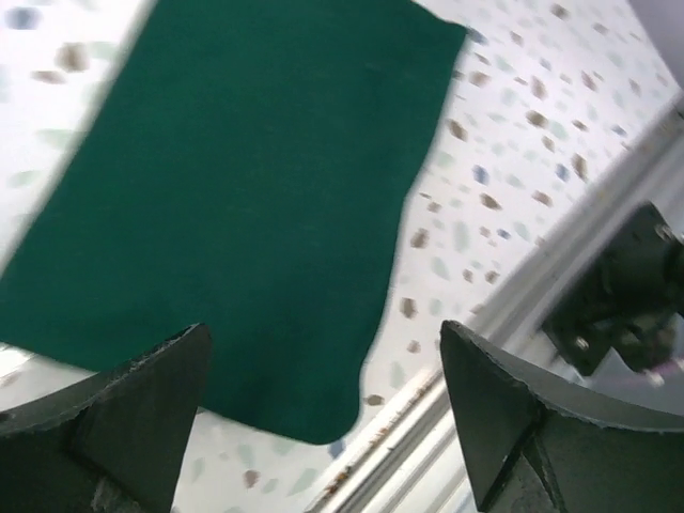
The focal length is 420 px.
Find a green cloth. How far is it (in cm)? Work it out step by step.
Pixel: (229, 197)
Opposite edges: (83, 143), (397, 232)
Span in pixels = sqrt((397 - 83)**2 + (232 - 143)**2) = 326 px
Actual span ~ 18.2 cm
Depth = focal length * actual span / span in pixels = 420 * 18.2 / 326 = 23.4 cm
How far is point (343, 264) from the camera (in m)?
0.25
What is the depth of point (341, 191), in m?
0.26
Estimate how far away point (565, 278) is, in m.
0.39
